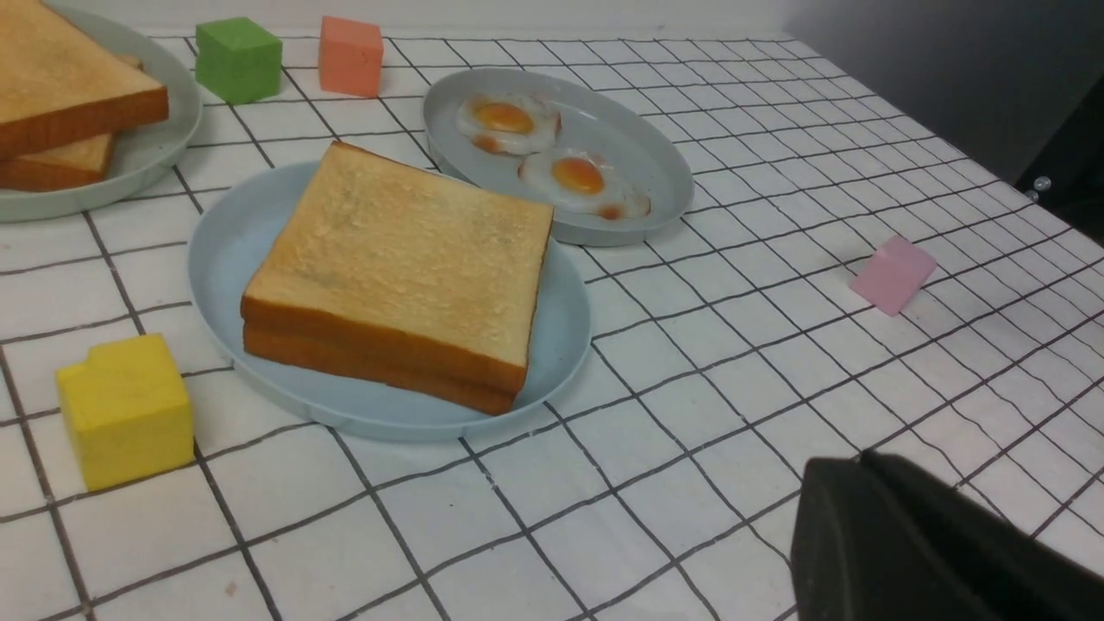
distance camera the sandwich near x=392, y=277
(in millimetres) Its depth is about 349 millimetres.
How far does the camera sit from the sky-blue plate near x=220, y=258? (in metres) Approximately 0.371 metres.
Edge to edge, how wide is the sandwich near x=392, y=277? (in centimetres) I'd put it at 12.0 centimetres.
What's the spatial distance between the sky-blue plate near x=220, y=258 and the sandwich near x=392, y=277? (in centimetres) Somewhere around 9.0 centimetres.
